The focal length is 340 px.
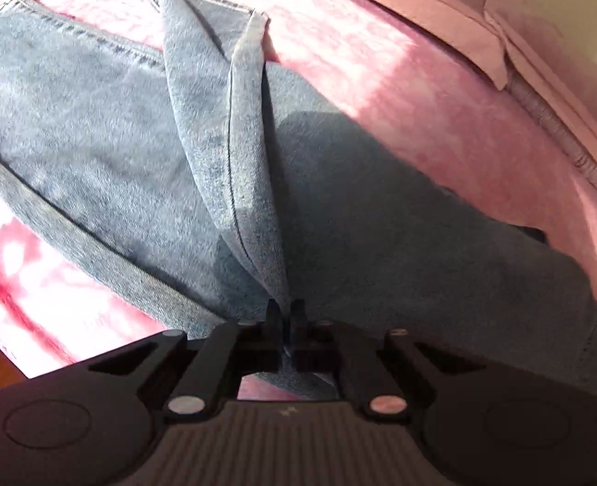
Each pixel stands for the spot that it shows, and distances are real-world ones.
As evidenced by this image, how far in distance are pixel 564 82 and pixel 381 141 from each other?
23.29 inches

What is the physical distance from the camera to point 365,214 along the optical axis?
210 millimetres

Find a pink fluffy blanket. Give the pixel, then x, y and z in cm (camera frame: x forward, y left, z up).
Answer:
[341,49], at (39.1, -5.7, 24.8)

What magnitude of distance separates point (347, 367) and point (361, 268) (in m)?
0.12

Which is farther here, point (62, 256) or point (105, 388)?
point (62, 256)

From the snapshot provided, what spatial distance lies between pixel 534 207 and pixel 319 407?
0.49m

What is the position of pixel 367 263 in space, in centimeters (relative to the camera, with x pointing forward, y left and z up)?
(19.8, -4.0, -1.2)

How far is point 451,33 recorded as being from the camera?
1.695 ft

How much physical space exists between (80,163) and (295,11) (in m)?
0.39

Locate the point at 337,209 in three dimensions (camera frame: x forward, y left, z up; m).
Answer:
(0.205, -0.023, 0.020)

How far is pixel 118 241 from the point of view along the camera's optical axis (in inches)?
6.29

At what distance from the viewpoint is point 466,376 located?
0.223ft

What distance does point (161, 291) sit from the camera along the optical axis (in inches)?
5.92

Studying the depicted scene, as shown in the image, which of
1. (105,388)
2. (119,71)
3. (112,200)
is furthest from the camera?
(119,71)

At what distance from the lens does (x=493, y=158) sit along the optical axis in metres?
0.42

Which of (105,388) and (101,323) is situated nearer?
(105,388)

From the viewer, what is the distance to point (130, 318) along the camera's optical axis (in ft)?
0.48

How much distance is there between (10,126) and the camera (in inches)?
6.19
